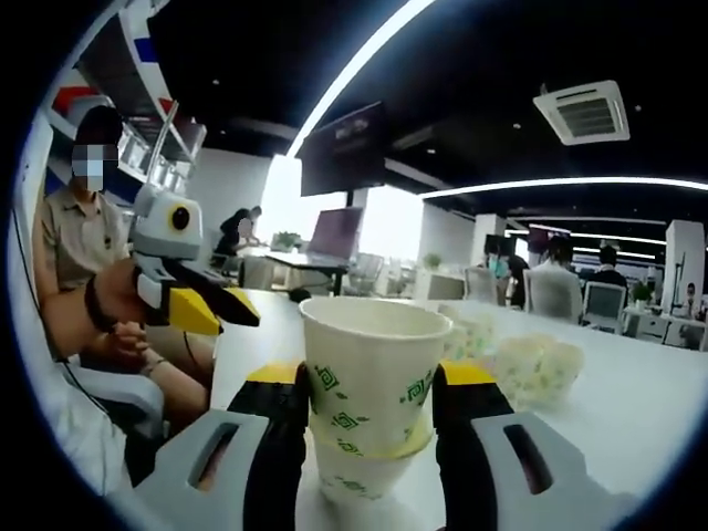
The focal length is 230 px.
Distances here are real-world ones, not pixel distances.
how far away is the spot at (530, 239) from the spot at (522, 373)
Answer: About 2.83 meters
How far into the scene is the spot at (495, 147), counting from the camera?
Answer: About 2.92 meters
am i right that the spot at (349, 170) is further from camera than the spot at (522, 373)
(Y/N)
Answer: Y
